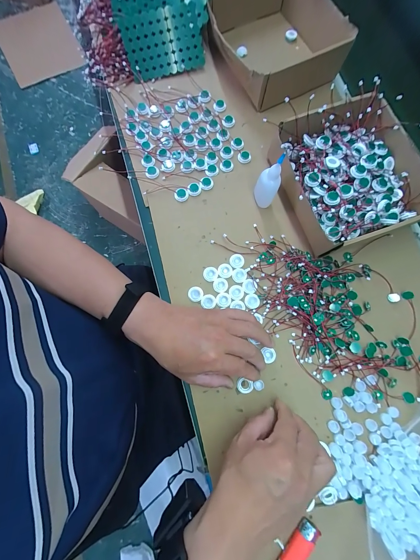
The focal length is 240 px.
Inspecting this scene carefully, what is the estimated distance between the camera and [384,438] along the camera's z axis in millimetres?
336

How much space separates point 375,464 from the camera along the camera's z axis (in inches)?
12.81

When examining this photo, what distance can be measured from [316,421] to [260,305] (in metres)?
0.18

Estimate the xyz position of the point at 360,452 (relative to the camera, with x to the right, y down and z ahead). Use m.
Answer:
(0.199, 0.228, 0.330)

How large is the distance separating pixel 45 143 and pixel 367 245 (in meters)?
1.52

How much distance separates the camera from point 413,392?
0.35 m

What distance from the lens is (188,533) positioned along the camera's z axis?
9.76 inches

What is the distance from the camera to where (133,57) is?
42.5cm

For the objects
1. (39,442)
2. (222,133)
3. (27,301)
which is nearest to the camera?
(39,442)

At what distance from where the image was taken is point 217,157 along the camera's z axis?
1.347ft

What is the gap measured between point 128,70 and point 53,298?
0.42 m

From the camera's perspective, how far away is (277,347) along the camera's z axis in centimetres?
36.0

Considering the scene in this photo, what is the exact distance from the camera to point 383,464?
323mm

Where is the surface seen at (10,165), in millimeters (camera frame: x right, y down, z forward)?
(-1009, -577, 1173)

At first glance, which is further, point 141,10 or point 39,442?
point 141,10

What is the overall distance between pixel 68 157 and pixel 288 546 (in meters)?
1.53

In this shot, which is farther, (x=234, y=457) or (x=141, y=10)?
(x=141, y=10)

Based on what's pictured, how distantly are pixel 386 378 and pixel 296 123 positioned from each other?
399 millimetres

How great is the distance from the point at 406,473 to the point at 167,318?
35.9 centimetres

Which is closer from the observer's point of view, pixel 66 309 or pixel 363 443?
pixel 66 309

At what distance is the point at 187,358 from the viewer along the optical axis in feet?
0.97

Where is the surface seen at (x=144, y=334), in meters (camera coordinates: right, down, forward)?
(-0.083, 0.068, 0.307)

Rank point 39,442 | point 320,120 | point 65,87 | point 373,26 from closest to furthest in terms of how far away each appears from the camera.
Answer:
point 39,442 → point 320,120 → point 373,26 → point 65,87
